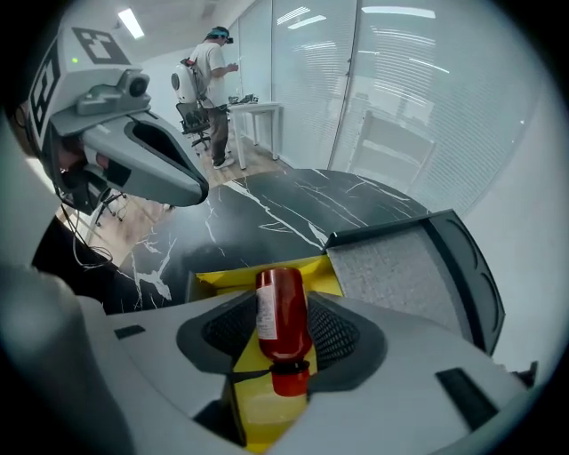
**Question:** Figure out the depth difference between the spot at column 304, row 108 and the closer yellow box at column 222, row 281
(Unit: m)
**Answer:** 0.953 m

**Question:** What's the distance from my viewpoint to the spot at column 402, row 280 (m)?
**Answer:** 0.093 m

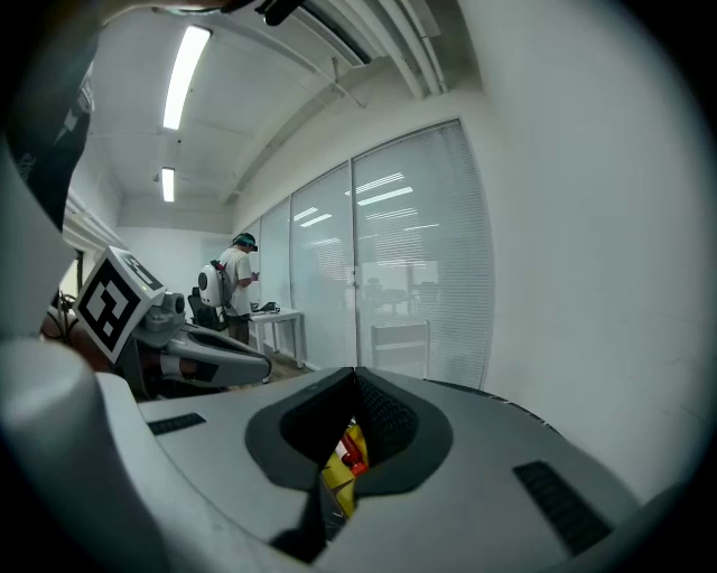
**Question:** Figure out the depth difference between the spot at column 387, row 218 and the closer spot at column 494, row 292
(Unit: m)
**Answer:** 0.438 m

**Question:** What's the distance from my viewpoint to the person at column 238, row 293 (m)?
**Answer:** 1.509 m

